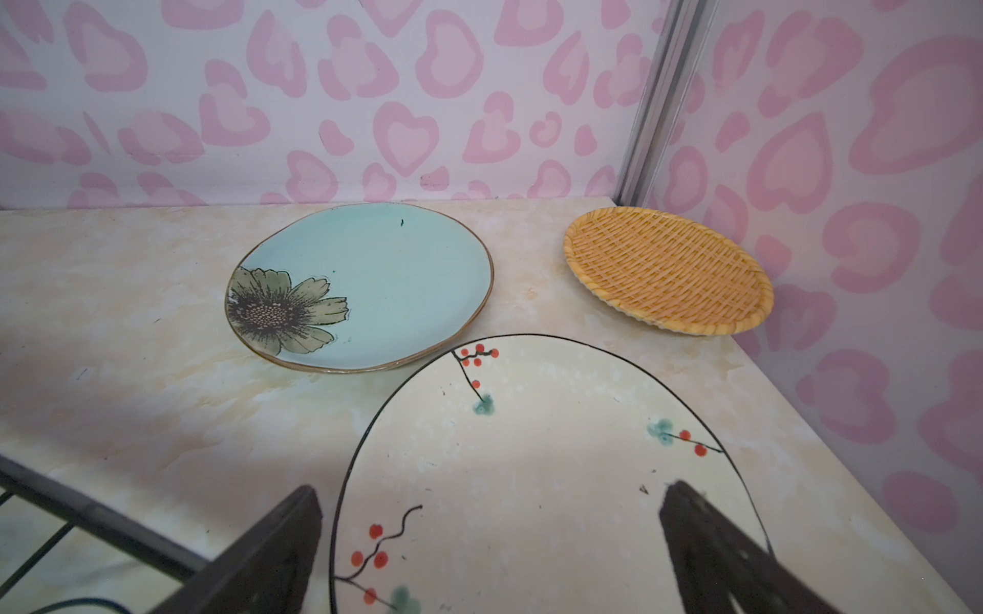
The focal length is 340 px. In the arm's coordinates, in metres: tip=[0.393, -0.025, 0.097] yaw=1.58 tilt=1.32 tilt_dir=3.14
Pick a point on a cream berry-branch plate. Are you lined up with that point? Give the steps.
Cream berry-branch plate: pixel (531, 467)
Spot straight below the gripper: (477, 587)
Error right in the picture ≈ 0.028 m
Error up in the picture ≈ 0.049 m
Picture right, in the arm's axes = (cos(yaw), sin(yaw)) = (cos(1.58), sin(1.58)) = (-0.009, 1.000)
Picture up, in the arm's axes = (-sin(yaw), cos(yaw)) = (-1.000, -0.009)
Move = error right × picture right + error up × picture up = 0.028 × (-0.009, 1.000) + 0.049 × (-1.000, -0.009) = (-0.049, 0.028) m
New position = tip + move = (0.393, -0.025) + (-0.049, 0.028) = (0.344, 0.003) m
Distance to move = √((-0.049)² + 0.028²) = 0.056 m
Lined up (within 0.02 m)? 0.056 ≥ 0.02, so no
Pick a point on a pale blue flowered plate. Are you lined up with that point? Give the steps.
Pale blue flowered plate: pixel (372, 287)
Spot straight below the gripper: (477, 587)
Error right in the picture ≈ -0.089 m
Error up in the picture ≈ 0.191 m
Picture right, in the arm's axes = (cos(yaw), sin(yaw)) = (cos(1.58), sin(1.58)) = (-0.009, 1.000)
Picture up, in the arm's axes = (-sin(yaw), cos(yaw)) = (-1.000, -0.009)
Move = error right × picture right + error up × picture up = -0.089 × (-0.009, 1.000) + 0.191 × (-1.000, -0.009) = (-0.190, -0.091) m
New position = tip + move = (0.393, -0.025) + (-0.190, -0.091) = (0.203, -0.116) m
Distance to move = √((-0.190)² + (-0.091)²) = 0.211 m
Lined up (within 0.02 m)? 0.211 ≥ 0.02, so no
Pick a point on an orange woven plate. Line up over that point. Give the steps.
Orange woven plate: pixel (669, 271)
Spot straight below the gripper: (477, 587)
Error right in the picture ≈ 0.175 m
Error up in the picture ≈ 0.219 m
Picture right, in the arm's axes = (cos(yaw), sin(yaw)) = (cos(1.58), sin(1.58)) = (-0.009, 1.000)
Picture up, in the arm's axes = (-sin(yaw), cos(yaw)) = (-1.000, -0.009)
Move = error right × picture right + error up × picture up = 0.175 × (-0.009, 1.000) + 0.219 × (-1.000, -0.009) = (-0.221, 0.173) m
New position = tip + move = (0.393, -0.025) + (-0.221, 0.173) = (0.172, 0.148) m
Distance to move = √((-0.221)² + 0.173²) = 0.281 m
Lined up before moving (within 0.02 m)? 0.281 ≥ 0.02, so no
